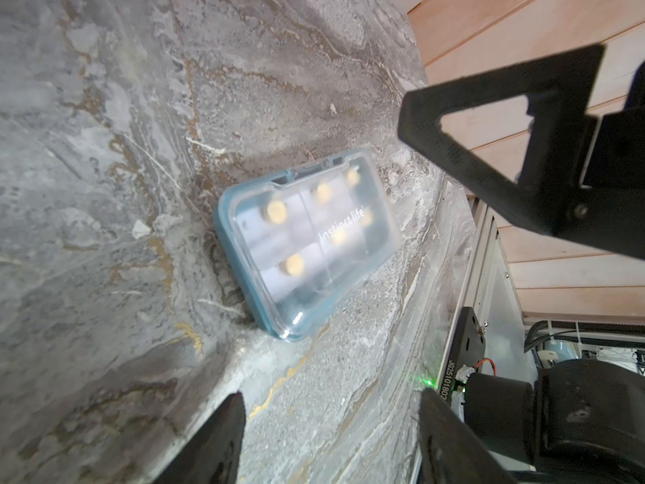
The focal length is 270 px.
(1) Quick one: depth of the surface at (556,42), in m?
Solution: 0.313 metres
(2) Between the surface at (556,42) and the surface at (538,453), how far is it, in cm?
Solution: 40.3 centimetres
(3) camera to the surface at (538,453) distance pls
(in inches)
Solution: 8.0 inches
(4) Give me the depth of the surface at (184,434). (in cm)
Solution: 10.5 centimetres
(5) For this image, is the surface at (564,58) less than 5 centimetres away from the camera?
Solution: no
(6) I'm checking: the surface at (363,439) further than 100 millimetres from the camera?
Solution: yes
